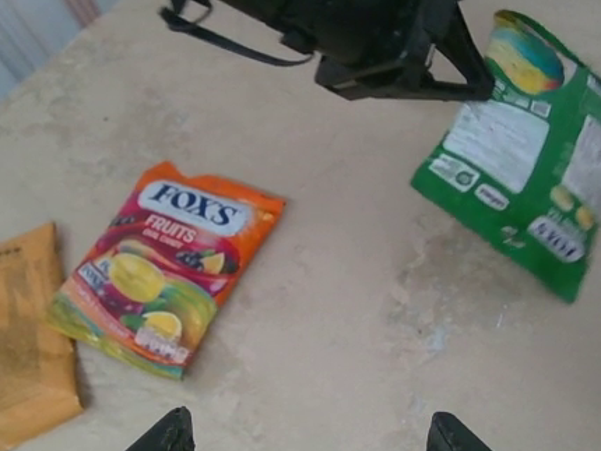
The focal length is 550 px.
Tell me if the green bag located at [534, 154] is beyond 200 millimeters from the camera. True or false?
True.

Between the candy bag located at [172, 271] and the spot at [151, 152], which is nearer the lens?
The candy bag located at [172, 271].

Depth estimate for the spot at [329, 194], please.
445 millimeters.

